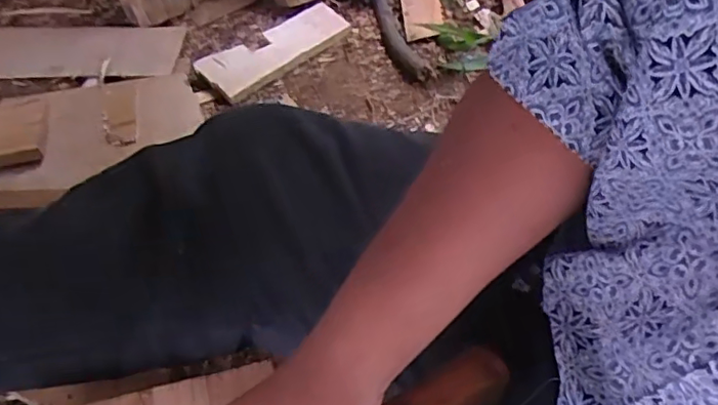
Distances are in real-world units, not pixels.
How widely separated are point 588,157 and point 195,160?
31.4cm

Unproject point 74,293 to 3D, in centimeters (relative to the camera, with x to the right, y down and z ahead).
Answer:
(-25.0, 8.0, 54.5)

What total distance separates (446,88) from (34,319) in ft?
1.865

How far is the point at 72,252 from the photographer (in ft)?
1.840

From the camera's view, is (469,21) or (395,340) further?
(469,21)

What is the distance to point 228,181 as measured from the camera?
47.8 centimetres

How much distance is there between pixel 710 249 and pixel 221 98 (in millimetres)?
727

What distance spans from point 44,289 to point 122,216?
105mm

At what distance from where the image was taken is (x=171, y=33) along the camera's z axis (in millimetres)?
953

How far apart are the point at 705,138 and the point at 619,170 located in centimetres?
5.6

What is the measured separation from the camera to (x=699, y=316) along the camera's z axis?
24.6 centimetres

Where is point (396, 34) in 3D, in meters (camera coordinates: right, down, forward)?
(0.059, -0.260, 0.928)

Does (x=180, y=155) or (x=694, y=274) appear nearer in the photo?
(x=694, y=274)

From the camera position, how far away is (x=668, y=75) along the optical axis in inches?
9.52

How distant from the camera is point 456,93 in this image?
83.9cm

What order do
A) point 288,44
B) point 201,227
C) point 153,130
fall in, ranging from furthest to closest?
1. point 288,44
2. point 153,130
3. point 201,227

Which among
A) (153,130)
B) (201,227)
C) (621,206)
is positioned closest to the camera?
(621,206)

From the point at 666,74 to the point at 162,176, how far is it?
0.405 meters

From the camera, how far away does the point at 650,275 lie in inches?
11.18

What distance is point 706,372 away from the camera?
0.726ft

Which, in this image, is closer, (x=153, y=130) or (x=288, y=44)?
(x=153, y=130)

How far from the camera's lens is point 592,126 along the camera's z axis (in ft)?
1.005

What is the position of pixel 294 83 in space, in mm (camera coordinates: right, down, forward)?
(-94, -174, 886)
